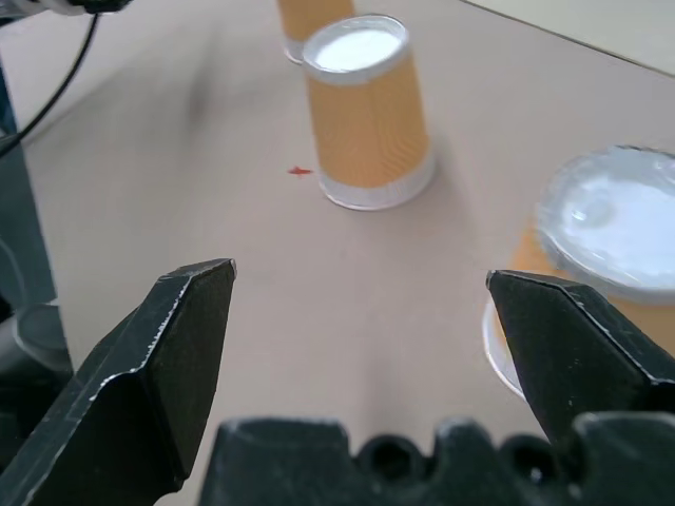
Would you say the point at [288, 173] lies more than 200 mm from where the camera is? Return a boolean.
True
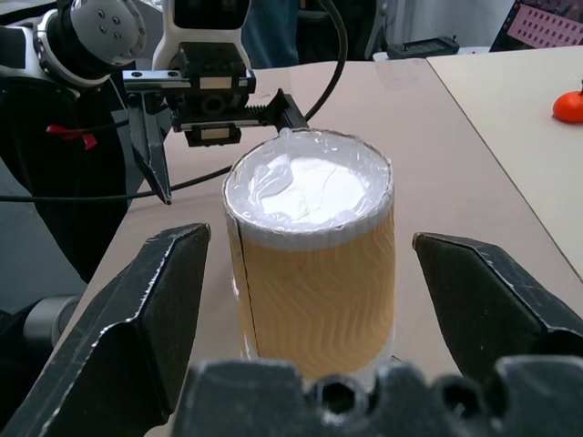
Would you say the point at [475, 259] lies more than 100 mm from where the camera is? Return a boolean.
False
